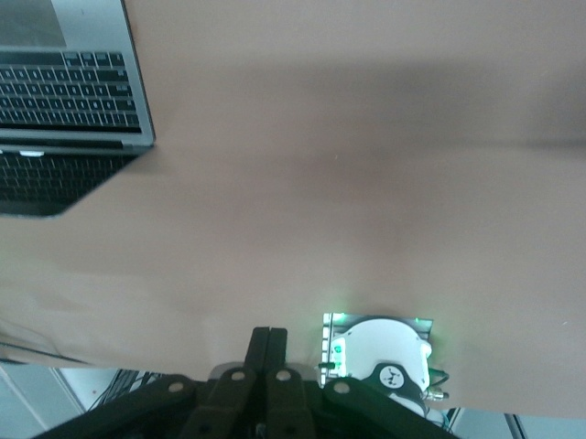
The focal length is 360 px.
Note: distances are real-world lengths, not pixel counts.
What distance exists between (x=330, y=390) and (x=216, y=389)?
35 mm

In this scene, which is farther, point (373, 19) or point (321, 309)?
point (321, 309)

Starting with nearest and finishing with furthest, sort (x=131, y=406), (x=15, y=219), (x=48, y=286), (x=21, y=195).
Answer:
1. (x=131, y=406)
2. (x=21, y=195)
3. (x=15, y=219)
4. (x=48, y=286)

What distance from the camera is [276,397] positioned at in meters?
0.104

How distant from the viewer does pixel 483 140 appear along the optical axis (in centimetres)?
44.9

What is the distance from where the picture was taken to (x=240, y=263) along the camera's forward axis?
0.609 meters

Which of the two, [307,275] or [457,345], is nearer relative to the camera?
[307,275]

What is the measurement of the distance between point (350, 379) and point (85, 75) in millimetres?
500

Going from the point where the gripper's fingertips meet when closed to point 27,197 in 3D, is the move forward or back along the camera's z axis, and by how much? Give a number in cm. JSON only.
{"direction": "forward", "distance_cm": 20.5}

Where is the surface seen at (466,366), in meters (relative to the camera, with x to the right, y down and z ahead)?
(0.342, 0.291, 0.701)

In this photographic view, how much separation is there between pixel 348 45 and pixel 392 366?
0.479 metres

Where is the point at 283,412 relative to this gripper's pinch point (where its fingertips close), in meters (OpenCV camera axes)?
(0.008, -0.010, -0.071)

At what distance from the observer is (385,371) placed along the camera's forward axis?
0.563 metres

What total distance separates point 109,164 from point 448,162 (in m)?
0.448

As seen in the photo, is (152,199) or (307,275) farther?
(307,275)

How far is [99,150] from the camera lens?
0.503 metres

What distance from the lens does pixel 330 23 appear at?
0.393 meters

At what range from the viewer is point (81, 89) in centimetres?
45.9

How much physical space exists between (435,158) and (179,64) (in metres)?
0.349

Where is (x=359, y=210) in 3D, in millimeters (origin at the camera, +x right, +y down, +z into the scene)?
(95, -15, 526)

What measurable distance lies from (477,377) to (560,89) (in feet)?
1.864

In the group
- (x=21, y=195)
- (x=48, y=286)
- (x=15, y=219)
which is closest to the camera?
(x=21, y=195)

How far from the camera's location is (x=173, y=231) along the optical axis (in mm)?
584

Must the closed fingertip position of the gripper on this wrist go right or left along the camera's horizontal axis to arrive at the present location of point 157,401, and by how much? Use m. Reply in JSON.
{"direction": "left", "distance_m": 0.029}

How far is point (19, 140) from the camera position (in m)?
0.513

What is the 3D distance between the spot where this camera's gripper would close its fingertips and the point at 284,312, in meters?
0.515

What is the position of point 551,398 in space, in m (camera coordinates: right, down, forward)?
(0.532, 0.369, 0.729)
